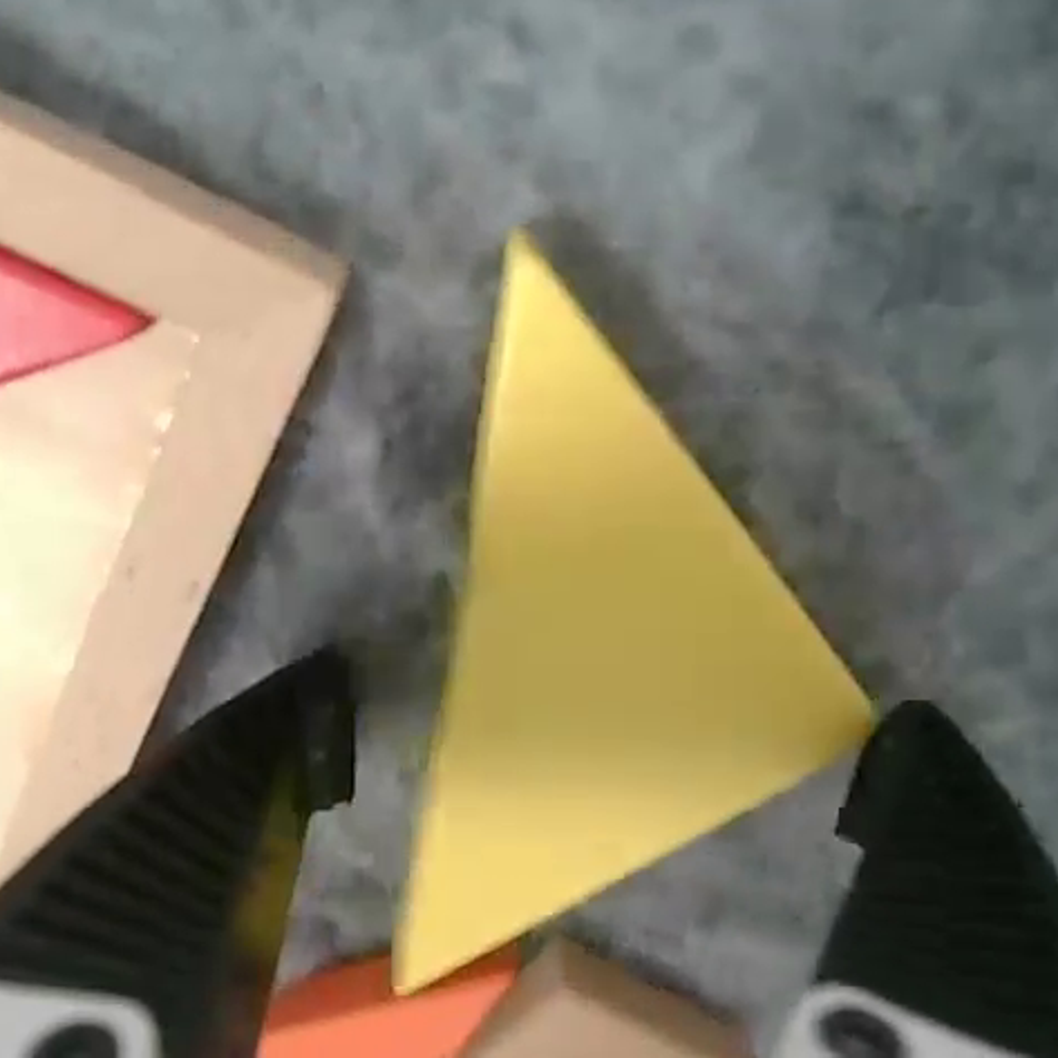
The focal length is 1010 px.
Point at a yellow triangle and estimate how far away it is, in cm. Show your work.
Location: (600, 622)
Endpoints: (456, 613), (854, 677)
Size in pixels = √((854 - 456)² + (677 - 613)²) = 403 px
Actual size ≈ 4.2 cm
Depth = focal length × actual size / size in pixels = 1010 × 4.2 / 403 = 10.5 cm
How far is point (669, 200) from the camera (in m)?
0.09
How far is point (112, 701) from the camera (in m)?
0.11
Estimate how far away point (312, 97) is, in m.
0.09
